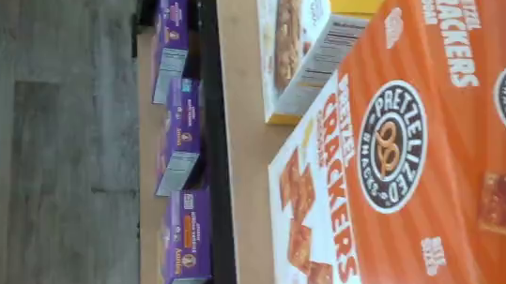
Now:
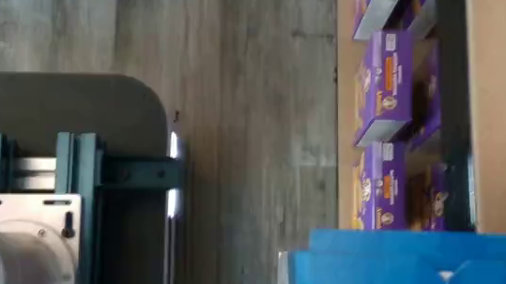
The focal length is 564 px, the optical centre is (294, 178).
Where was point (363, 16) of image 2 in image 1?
[163, 175]
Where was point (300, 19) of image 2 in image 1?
[101, 176]
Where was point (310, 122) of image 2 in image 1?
[111, 280]
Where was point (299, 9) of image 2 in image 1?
[99, 166]
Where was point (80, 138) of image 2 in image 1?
out of view
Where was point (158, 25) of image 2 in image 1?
out of view
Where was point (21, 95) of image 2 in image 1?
out of view
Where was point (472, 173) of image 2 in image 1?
out of view
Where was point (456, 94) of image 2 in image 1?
[226, 270]
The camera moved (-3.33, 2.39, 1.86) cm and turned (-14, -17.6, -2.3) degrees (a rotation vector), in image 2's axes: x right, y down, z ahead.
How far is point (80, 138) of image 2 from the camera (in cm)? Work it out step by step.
In image 1: out of view, so can't triangulate
Depth by eye ≈ 68.3 cm
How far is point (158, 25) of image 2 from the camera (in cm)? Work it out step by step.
In image 1: out of view, so can't triangulate
Depth by eye ≈ 111.3 cm
